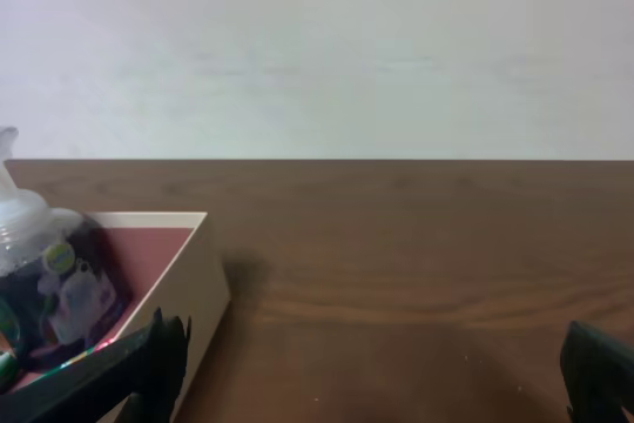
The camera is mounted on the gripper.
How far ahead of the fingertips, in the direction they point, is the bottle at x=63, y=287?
152mm
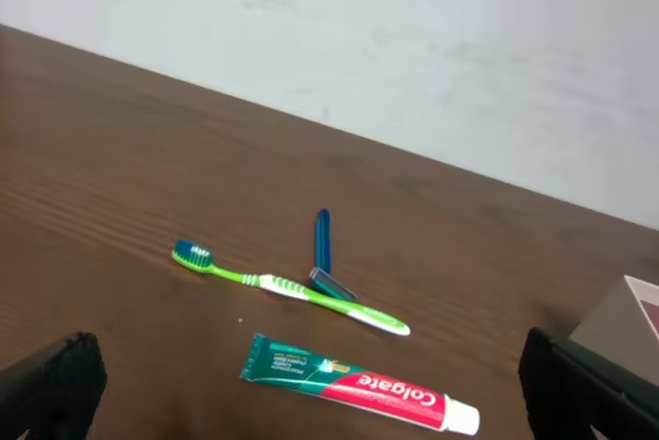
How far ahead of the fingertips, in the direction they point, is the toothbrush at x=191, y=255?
205mm
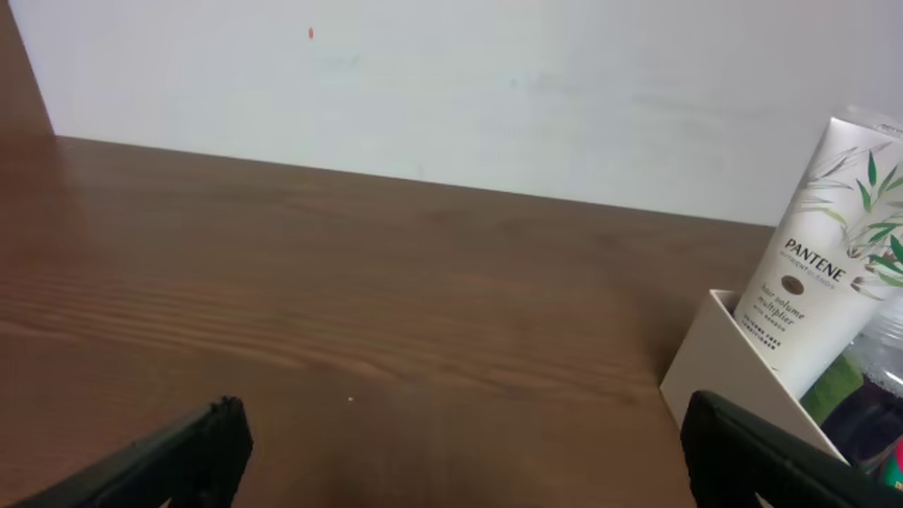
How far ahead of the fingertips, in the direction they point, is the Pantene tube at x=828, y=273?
124mm
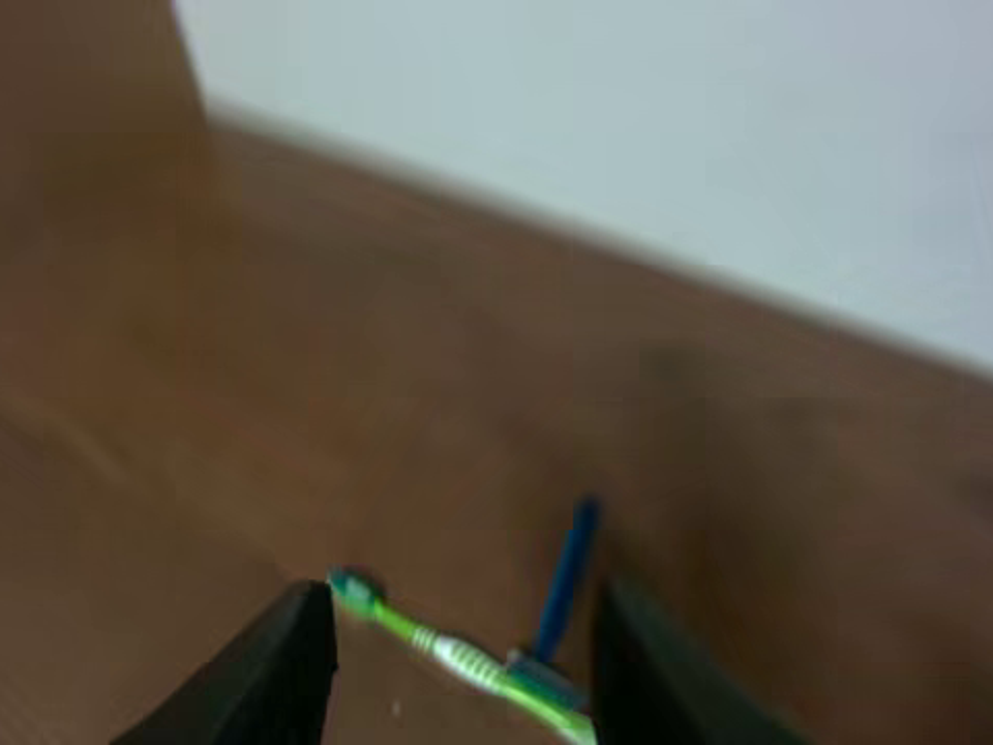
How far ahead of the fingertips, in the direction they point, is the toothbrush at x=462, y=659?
173mm
